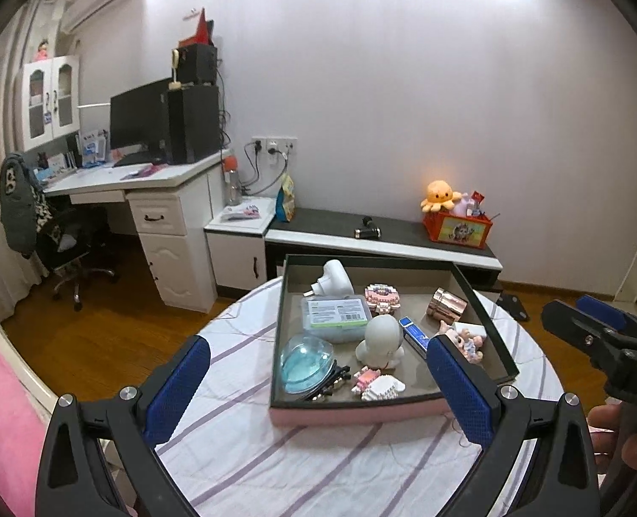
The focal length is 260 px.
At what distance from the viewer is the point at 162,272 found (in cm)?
112.8

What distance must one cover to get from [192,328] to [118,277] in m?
0.800

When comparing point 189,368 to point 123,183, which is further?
point 123,183

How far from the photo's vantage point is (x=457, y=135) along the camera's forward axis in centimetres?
110.9

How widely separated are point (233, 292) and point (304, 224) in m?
0.523

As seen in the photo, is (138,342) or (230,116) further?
(230,116)

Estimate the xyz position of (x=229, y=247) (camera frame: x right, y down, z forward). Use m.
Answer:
(-0.419, -0.052, 1.184)

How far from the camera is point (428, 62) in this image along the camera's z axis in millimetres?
928

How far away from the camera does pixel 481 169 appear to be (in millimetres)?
1178

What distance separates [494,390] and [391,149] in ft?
4.368

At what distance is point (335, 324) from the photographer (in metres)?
0.308

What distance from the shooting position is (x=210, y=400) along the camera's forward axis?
0.237m

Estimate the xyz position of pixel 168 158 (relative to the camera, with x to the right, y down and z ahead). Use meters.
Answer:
(-0.692, -0.466, 1.000)

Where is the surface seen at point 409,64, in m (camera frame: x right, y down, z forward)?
(0.445, -0.943, 0.954)

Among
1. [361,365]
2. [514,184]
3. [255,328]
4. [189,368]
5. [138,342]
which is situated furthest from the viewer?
[514,184]

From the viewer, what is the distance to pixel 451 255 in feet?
3.685

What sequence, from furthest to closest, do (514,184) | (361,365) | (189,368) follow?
(514,184)
(361,365)
(189,368)

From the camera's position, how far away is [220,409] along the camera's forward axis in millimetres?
231

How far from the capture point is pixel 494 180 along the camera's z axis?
1195 mm

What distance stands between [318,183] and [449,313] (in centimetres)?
114.5

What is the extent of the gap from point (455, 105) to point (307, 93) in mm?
750

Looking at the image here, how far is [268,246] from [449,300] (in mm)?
943

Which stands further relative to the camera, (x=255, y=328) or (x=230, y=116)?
(x=230, y=116)
